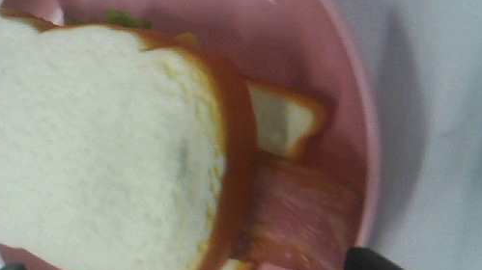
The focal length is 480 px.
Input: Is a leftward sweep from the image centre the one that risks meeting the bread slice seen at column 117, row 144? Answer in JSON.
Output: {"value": "yes"}
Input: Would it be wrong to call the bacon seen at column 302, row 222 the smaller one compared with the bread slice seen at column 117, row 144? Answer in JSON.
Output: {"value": "no"}
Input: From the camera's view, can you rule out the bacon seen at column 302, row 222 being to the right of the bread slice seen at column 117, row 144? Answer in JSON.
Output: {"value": "no"}
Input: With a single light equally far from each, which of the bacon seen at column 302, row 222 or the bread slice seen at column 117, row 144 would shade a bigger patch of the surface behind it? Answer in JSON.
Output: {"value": "the bread slice"}
